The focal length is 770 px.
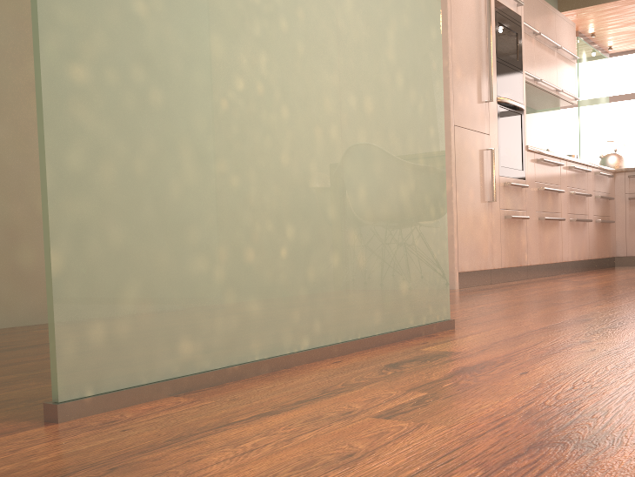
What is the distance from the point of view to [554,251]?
562 centimetres

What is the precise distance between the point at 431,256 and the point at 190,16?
3.26 feet

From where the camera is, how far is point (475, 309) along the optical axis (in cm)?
281

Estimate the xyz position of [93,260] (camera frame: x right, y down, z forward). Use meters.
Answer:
(-0.34, 0.03, 1.16)

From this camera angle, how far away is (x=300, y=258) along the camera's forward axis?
159cm

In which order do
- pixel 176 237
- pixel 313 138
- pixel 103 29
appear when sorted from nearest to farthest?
pixel 103 29, pixel 176 237, pixel 313 138

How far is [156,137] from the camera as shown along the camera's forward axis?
1.27 meters

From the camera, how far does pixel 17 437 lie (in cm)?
100

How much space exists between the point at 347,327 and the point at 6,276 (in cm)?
159

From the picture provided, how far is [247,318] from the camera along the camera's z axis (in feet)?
4.73

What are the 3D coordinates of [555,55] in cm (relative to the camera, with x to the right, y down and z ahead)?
(207, -159, 678)

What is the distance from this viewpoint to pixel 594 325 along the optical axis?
6.95 feet

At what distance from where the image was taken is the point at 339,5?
1.75 meters

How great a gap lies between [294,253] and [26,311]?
5.41 ft

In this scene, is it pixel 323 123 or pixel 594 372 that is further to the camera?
pixel 323 123

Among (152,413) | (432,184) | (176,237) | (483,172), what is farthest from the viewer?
(483,172)

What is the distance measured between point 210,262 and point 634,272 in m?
5.06

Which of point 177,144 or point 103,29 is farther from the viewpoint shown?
point 177,144

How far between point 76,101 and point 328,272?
2.30 feet

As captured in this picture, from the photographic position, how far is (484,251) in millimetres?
4542

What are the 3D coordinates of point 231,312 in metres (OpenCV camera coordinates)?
(-0.16, 0.14, 1.41)

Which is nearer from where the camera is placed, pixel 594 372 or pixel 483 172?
pixel 594 372

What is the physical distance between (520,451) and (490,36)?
4.11 m
